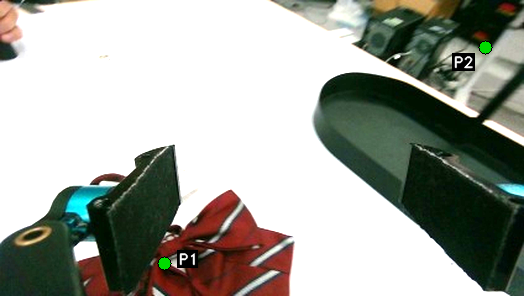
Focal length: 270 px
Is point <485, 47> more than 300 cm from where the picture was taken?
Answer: No
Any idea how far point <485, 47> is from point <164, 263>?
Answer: 290.9 cm
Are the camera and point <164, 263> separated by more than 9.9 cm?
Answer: Yes
